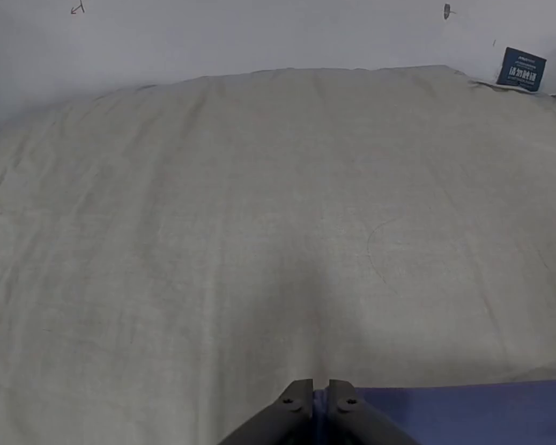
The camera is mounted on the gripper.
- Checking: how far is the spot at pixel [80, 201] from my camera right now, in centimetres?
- 35.3 centimetres
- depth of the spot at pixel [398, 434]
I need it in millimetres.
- 64 millimetres
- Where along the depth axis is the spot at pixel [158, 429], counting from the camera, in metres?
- 0.167 metres
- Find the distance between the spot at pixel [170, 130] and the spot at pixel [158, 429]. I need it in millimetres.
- 426 millimetres
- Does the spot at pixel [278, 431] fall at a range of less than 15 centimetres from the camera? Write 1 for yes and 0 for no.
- 1
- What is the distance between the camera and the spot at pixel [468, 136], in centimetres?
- 40.8 centimetres
